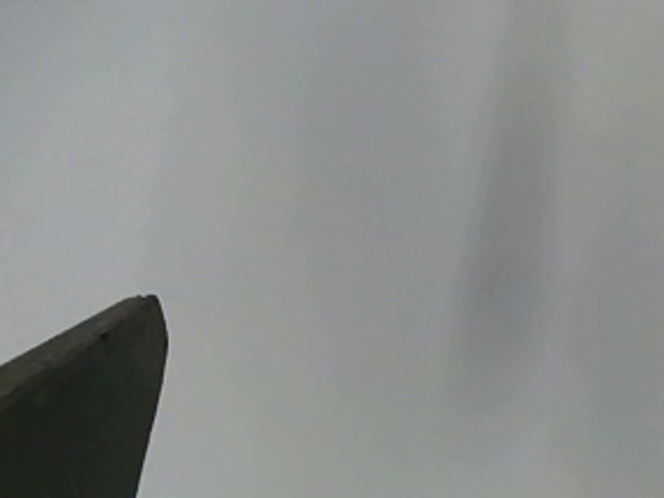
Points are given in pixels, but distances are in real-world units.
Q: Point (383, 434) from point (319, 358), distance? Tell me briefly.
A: Looks like 4.3 cm.
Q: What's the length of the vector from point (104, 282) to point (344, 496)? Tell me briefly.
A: Roughly 14.9 cm in a straight line.
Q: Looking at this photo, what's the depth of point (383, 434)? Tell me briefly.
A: 38.3 cm or so.
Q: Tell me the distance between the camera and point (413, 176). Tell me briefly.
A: It's 39.0 cm away.
